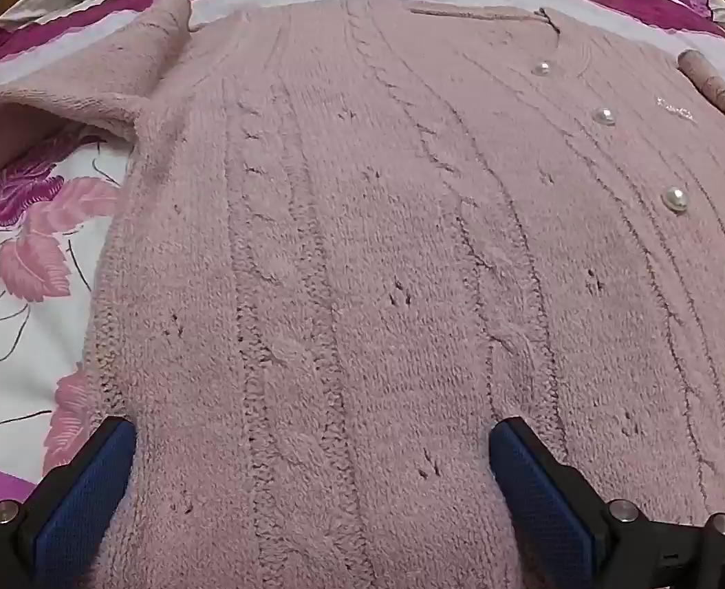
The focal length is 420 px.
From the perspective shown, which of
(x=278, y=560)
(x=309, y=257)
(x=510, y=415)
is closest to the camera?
(x=278, y=560)

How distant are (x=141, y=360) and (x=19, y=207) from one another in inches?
4.28

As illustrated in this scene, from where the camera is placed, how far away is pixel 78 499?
0.064 meters

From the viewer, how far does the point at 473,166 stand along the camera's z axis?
15.2 centimetres

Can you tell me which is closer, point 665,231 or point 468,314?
point 468,314

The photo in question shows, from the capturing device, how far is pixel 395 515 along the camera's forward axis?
85mm

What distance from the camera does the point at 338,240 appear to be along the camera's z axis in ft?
0.422

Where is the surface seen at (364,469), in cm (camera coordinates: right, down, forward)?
(0.1, 4.0, 9.1)

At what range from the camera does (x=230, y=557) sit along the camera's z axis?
76 mm

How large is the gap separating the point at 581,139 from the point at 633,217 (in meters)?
0.053

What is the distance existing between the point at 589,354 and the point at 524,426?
33 mm

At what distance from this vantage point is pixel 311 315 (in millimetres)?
114

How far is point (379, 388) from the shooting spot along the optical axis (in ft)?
0.337

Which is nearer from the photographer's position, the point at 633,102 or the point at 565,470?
the point at 565,470

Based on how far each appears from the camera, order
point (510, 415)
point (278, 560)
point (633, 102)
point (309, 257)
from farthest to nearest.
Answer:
1. point (633, 102)
2. point (309, 257)
3. point (510, 415)
4. point (278, 560)

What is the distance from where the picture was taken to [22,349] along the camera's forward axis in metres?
0.099

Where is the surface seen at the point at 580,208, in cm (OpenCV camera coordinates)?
(8.2, -3.1, 14.0)

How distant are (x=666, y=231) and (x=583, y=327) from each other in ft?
0.229

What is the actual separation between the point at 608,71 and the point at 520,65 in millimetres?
87

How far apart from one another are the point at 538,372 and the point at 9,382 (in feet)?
0.501

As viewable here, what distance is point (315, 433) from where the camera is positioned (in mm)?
95

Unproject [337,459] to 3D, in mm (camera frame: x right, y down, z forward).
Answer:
(-5, 38, 92)

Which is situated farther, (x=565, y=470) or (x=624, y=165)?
(x=624, y=165)
